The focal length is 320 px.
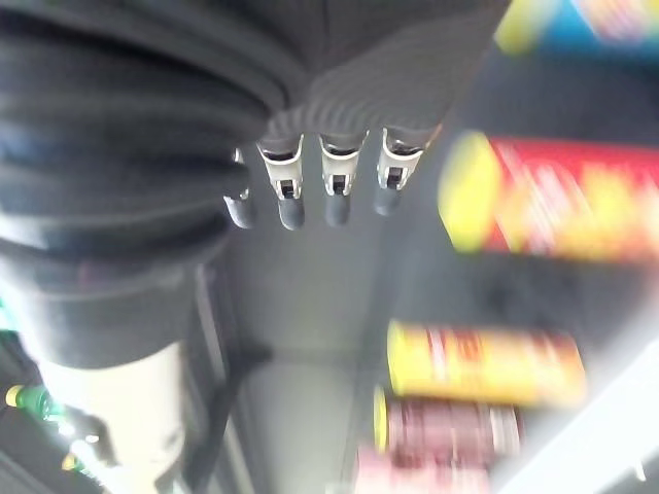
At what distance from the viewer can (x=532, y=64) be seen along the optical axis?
1.172 ft

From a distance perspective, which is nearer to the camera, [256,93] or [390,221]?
[256,93]

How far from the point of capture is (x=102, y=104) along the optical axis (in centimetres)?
3.5

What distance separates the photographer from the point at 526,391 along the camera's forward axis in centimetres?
36.6

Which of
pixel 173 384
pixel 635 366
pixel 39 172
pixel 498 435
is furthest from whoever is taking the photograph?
pixel 498 435

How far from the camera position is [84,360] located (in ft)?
0.181

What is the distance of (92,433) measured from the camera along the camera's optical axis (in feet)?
0.224

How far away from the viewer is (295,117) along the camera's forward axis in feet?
0.206

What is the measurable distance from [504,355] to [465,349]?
4.0 cm

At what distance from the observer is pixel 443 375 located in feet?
1.220

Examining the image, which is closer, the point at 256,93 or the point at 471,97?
the point at 256,93

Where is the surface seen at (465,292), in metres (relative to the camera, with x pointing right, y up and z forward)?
(0.257, -0.047, 0.547)

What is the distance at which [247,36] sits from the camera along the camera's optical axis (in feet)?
0.123

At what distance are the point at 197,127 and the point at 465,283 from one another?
562mm

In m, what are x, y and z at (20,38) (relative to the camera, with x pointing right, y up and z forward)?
(-0.030, 0.024, 0.033)

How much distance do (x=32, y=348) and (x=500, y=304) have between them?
2.014ft
